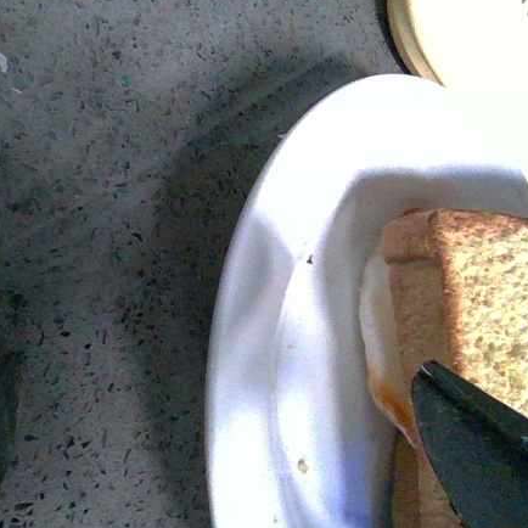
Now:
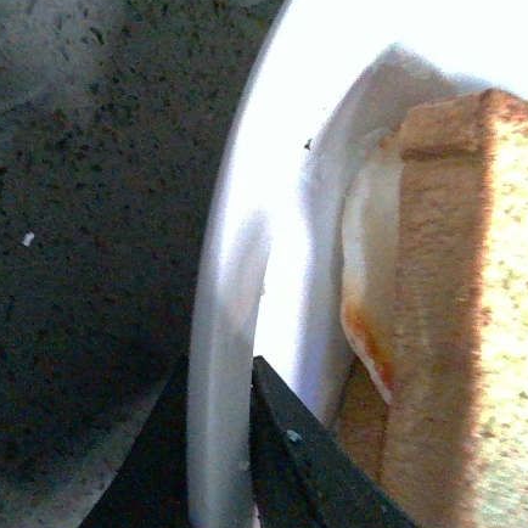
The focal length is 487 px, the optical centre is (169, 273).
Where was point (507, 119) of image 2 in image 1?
[457, 229]
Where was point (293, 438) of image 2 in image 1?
on the gripper
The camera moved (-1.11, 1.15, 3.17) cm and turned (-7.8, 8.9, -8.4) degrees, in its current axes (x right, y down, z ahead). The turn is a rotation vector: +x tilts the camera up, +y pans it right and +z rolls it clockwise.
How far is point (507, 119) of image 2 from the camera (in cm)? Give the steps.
Match in image 1: (457, 229)
Lens distortion: small
Without the rotation = (457, 229) rotated by (7.8, -8.9, 8.4) degrees = (374, 202)
Shift in x = 374 − 507 = -133 px
Pixels from centre = 374 − 169 = 205 px
Depth = (focal length × move right − pixels from centre × move ahead) ÷ shift = (487 × (-1.11) − 205 × 3.17) ÷ (-133) = (-540.57 − 649.85) ÷ (-133) = -1190.42 ÷ (-133) = 9.0 cm
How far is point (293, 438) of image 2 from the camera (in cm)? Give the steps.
Match in image 1: it moves with the camera, so can't triangulate
Depth ≈ 7.4 cm
